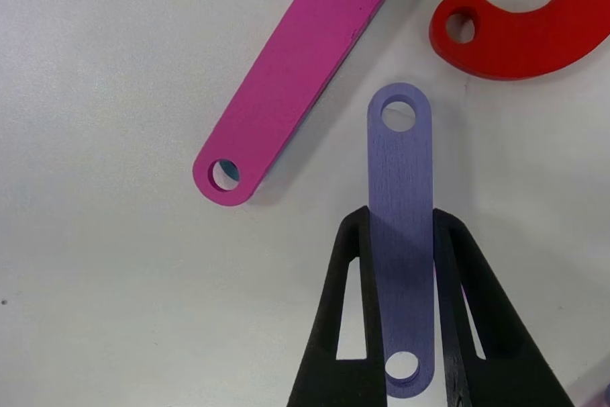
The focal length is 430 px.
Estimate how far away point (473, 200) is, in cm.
14.2
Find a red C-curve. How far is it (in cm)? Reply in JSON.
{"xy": [533, 40], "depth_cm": 12.5}
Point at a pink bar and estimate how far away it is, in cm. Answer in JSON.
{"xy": [285, 93], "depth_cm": 12.6}
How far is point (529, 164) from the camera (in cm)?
14.0
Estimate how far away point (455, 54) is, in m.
0.13
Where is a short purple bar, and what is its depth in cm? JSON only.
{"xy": [400, 201], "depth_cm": 11.7}
